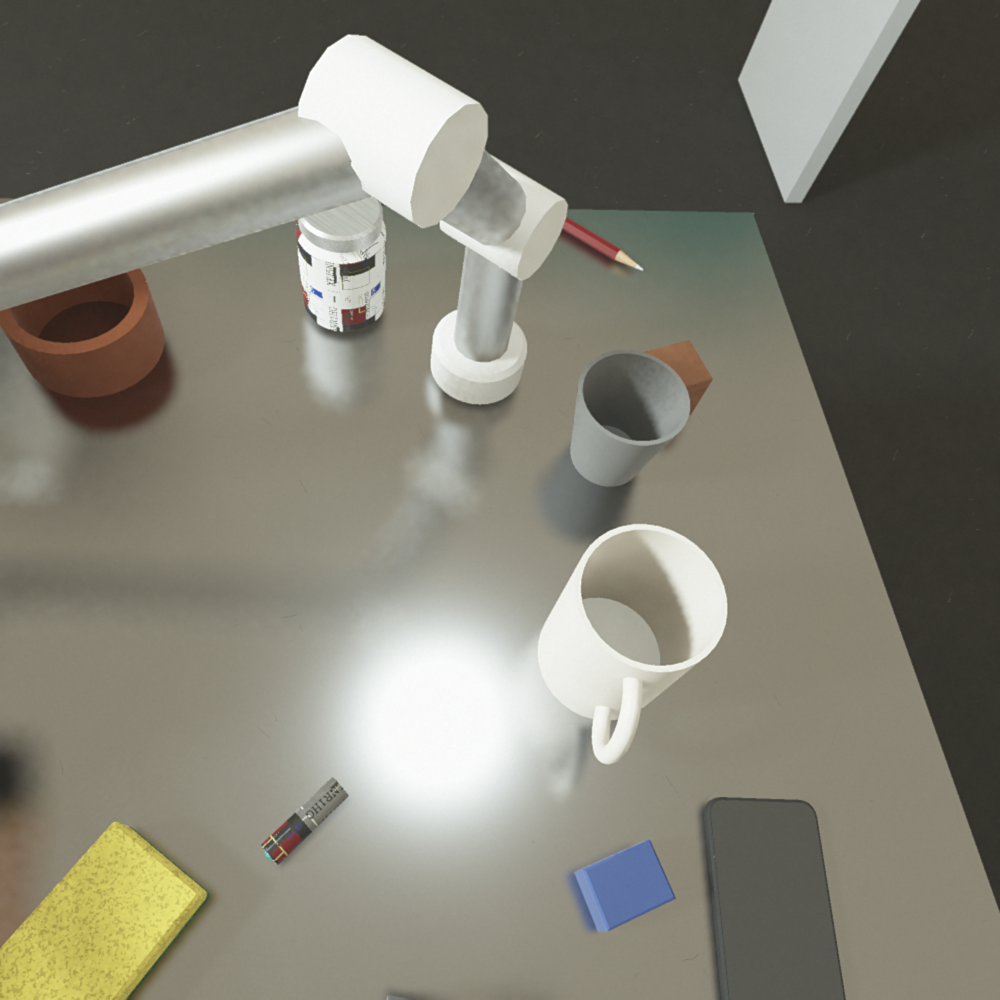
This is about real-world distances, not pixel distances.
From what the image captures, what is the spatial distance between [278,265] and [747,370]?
378 millimetres

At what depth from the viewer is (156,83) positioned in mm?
1626

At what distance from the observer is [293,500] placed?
544 mm

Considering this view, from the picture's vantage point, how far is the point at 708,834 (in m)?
0.475

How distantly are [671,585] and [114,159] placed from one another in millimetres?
1486

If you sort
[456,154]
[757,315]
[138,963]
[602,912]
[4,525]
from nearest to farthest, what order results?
[456,154] → [138,963] → [602,912] → [4,525] → [757,315]

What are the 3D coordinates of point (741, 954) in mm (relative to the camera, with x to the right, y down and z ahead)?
(132, 248, 446)

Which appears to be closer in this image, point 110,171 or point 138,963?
point 110,171

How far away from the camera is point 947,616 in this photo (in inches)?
51.57

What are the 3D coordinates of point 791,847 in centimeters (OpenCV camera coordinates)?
(17.0, 20.3, 47.6)

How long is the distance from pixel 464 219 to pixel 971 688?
1.212 meters

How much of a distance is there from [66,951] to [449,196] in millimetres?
392

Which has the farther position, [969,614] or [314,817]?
[969,614]

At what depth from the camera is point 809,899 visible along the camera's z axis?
1.523ft

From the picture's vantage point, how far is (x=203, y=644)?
49.2cm

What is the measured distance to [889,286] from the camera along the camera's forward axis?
5.392ft

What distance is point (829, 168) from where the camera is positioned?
1.790 m
